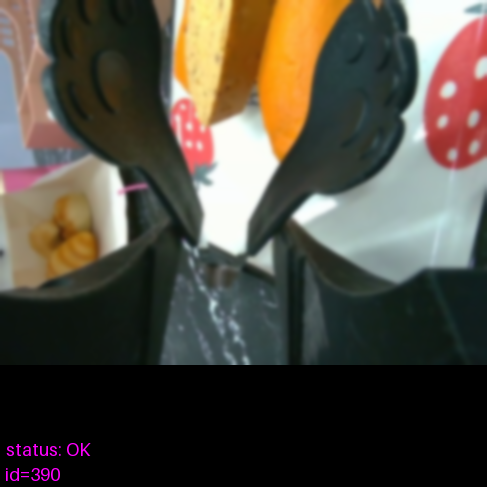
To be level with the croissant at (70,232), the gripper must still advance 7 in.
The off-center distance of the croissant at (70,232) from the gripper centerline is 9 in left.
